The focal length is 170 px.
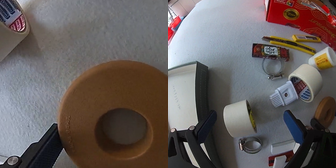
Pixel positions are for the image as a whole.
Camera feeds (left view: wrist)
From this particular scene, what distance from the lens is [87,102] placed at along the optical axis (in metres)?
0.118

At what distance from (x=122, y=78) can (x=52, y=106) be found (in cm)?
7.6

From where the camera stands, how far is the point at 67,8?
0.146 meters

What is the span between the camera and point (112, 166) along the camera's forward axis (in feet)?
0.382

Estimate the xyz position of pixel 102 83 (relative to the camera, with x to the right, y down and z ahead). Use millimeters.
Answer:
(13, 0, 114)

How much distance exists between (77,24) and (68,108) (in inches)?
2.91

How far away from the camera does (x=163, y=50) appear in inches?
5.00

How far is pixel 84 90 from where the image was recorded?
11.8 centimetres

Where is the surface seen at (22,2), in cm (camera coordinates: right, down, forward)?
(-7.5, -8.6, 16.0)

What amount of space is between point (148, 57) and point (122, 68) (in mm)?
37

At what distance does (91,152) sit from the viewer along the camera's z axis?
4.74 inches

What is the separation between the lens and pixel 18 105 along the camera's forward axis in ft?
0.543

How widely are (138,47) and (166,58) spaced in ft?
0.086

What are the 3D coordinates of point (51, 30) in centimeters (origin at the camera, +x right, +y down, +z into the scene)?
(-3.3, -5.0, 15.1)

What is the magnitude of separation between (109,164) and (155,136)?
0.042m

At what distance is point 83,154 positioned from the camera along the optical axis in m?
0.122

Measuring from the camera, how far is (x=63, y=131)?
12.5 cm
